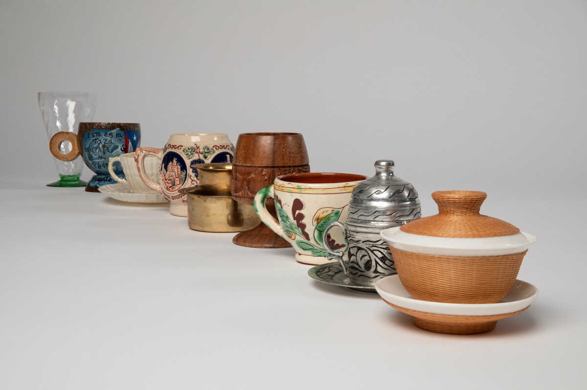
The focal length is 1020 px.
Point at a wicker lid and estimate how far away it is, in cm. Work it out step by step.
Location: (460, 219)
Endpoints: (402, 226), (519, 229)
Span in pixels = √((519 - 402)² + (229 - 226)²) = 117 px
Actual span ≈ 7.9 cm
Distance from the camera = focal length · actual span / span in pixels = 1020 · 7.9 / 117 = 68.9 cm
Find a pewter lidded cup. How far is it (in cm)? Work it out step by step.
Location: (370, 222)
Endpoints: (351, 281), (394, 163)
Span in pixels = √((394 - 351)² + (281 - 163)²) = 126 px
Actual span ≈ 9.7 cm
Distance from the camera = focal length · actual span / span in pixels = 1020 · 9.7 / 126 = 78.5 cm
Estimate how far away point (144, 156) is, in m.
1.191
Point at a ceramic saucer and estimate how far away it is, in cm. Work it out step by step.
Location: (456, 311)
Endpoints: (383, 299), (525, 309)
Span in pixels = √((525 - 383)² + (309 - 299)²) = 142 px
Actual span ≈ 9.5 cm
Distance from the camera = focal length · actual span / span in pixels = 1020 · 9.5 / 142 = 68.2 cm
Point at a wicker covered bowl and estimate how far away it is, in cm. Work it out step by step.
Location: (458, 252)
Endpoints: (391, 251), (525, 253)
Span in pixels = √((525 - 391)² + (253 - 251)²) = 134 px
Actual span ≈ 9.0 cm
Distance from the camera = focal length · actual span / span in pixels = 1020 · 9.0 / 134 = 68.5 cm
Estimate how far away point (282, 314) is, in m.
0.756
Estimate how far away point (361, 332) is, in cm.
71.3
